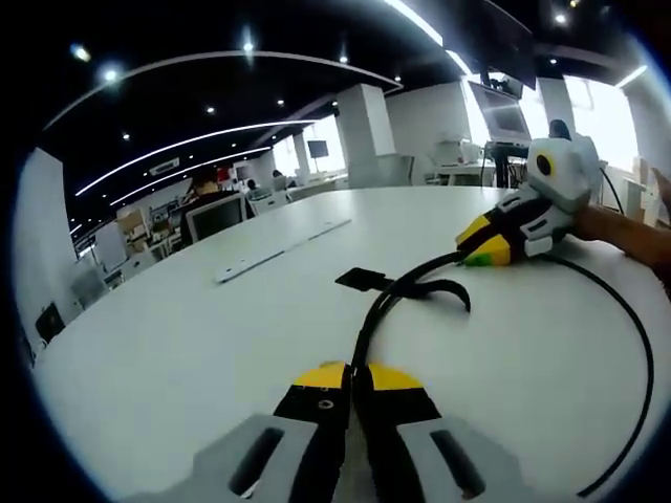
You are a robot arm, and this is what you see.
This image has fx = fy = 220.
> How far from the camera would you say the white worktop @ (178, 346) is, in cm? Round it. Digits only.
16
> What depth would a depth sensor at the camera report for the spot at pixel (367, 72), in cm? Round it. Digits only.
289
